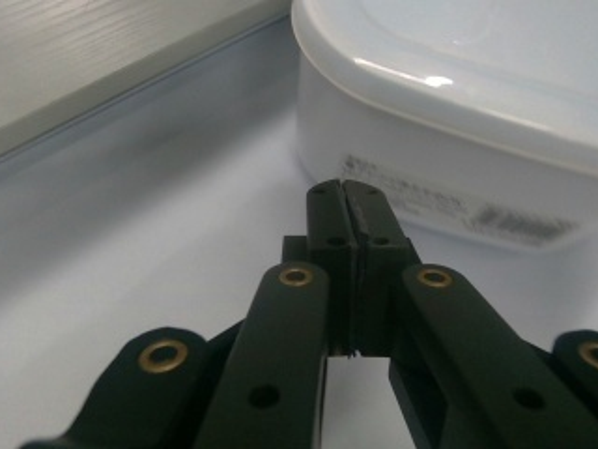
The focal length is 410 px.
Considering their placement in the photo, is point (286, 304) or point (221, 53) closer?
point (286, 304)

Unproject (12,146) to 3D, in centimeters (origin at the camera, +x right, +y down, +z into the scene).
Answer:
(-9.3, -2.5, 13.5)

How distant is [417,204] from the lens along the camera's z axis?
12.2 centimetres

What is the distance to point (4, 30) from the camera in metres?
0.146

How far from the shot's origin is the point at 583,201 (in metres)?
0.100

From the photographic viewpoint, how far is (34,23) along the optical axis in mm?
149

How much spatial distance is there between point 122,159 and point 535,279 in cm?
15.0

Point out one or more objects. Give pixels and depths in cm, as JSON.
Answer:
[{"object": "container", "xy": [498, 103], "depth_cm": 8.4}]

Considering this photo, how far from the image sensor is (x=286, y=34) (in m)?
0.180

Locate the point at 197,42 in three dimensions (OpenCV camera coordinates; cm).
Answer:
(-3.9, -7.0, 15.6)

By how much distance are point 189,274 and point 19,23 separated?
4.40 inches

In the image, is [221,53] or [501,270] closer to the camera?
[501,270]

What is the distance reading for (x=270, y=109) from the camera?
160 millimetres

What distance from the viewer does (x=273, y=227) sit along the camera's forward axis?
0.138 metres

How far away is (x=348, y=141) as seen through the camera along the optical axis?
0.109 m

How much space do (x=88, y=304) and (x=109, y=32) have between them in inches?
3.87

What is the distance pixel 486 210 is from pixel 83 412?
0.106 meters

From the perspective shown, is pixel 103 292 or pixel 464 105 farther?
pixel 103 292
